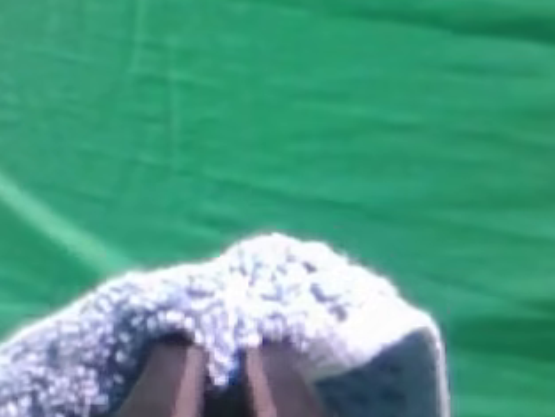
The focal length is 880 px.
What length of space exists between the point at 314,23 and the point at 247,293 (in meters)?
0.245

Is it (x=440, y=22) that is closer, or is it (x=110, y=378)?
(x=110, y=378)

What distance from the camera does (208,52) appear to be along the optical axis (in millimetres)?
368

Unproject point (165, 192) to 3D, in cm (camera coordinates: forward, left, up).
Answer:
(42.3, 5.4, 0.8)

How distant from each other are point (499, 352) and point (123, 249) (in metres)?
0.191

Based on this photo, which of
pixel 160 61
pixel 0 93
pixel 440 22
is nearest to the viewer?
pixel 440 22

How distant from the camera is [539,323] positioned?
0.401m

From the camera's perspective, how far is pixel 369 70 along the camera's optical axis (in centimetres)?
35.0

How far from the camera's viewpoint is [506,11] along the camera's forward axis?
1.048 feet

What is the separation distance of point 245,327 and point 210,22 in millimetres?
262

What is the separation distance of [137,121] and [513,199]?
0.168 m

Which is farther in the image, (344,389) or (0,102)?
(0,102)

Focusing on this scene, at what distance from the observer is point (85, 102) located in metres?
0.404

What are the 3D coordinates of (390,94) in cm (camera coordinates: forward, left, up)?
(35.4, -4.5, 4.6)

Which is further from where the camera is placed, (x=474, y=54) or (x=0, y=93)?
(x=0, y=93)

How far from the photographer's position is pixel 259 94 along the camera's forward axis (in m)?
0.373

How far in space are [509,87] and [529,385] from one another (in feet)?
0.518

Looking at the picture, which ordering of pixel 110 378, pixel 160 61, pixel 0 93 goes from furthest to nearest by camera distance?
1. pixel 0 93
2. pixel 160 61
3. pixel 110 378

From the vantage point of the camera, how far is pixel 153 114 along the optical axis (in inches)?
15.61

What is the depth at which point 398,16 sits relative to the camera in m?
0.333

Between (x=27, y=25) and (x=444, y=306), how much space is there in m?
0.229

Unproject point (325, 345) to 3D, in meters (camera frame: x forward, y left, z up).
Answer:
(0.115, -0.006, -0.018)

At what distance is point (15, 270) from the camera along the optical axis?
19.38 inches
